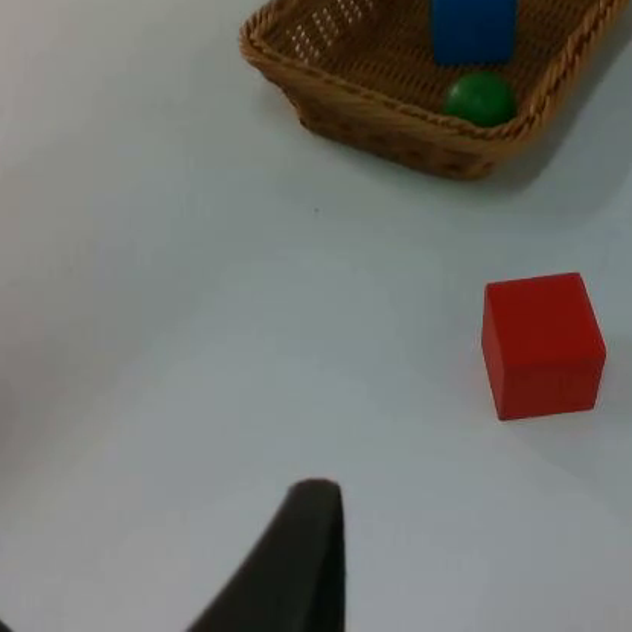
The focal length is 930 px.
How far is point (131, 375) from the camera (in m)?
0.481
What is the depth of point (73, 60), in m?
0.656
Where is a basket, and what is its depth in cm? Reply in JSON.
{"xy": [343, 41], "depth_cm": 61.8}
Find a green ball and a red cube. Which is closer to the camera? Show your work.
Green ball: at (481, 98), depth ≈ 52.7 cm
Red cube: at (542, 335), depth ≈ 42.6 cm
Comparison: 42.6 < 52.7
Answer: red cube
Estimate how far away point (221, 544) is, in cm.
42.0
